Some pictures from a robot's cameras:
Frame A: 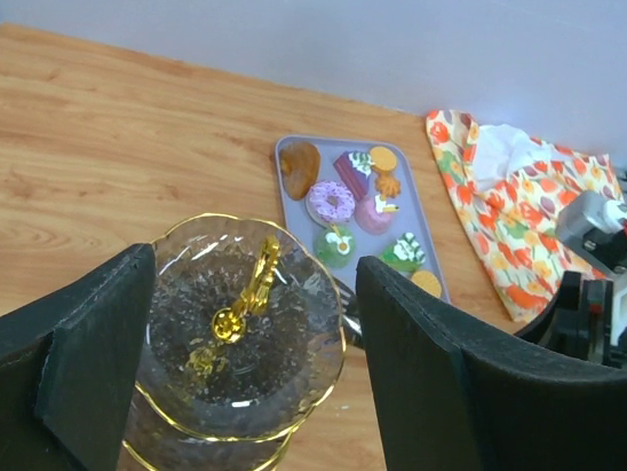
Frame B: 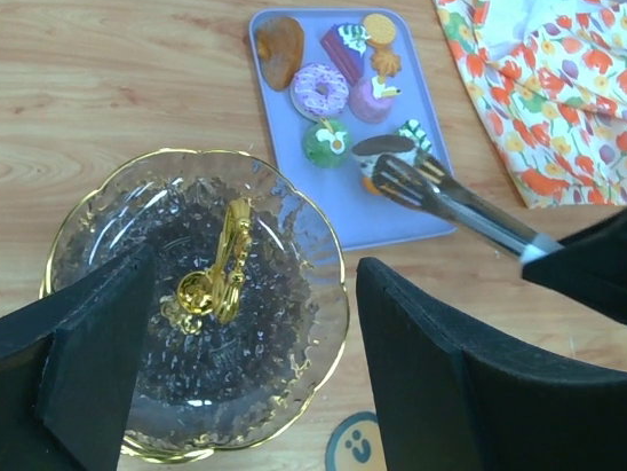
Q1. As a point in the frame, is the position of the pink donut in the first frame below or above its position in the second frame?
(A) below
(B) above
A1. A

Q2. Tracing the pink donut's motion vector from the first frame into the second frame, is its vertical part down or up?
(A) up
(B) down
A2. A

